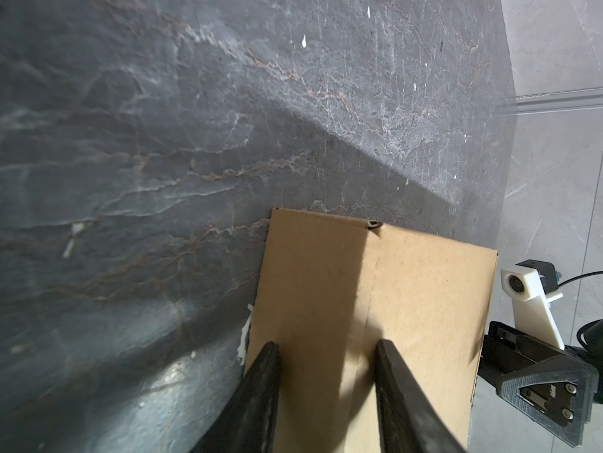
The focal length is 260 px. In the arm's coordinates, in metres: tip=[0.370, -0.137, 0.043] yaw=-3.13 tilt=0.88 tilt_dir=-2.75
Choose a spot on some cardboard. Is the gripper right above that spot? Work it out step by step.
Cardboard: pixel (359, 280)
Where the gripper would land: (327, 359)
Offset right in the image ≈ -0.007 m (measured parallel to the ground, though from here the point appears right of the landing spot)
Offset up in the image ≈ 0.036 m
Image right, in the arm's axes = (cos(yaw), sin(yaw)) = (cos(-3.13), sin(-3.13)) = (-1.000, -0.012)
Image up, in the arm's axes = (-sin(yaw), cos(yaw)) = (0.012, -1.000)
Move = offset right × image right + offset up × image up = -0.007 × (-1.000, -0.012) + 0.036 × (0.012, -1.000) = (0.007, -0.036) m
Target = tip + move = (0.370, -0.137) + (0.007, -0.036) = (0.377, -0.173) m
Length of the move = √(0.007² + (-0.036)²) = 0.037 m
Lined up (within 0.02 m)? 0.037 ≥ 0.02, so no
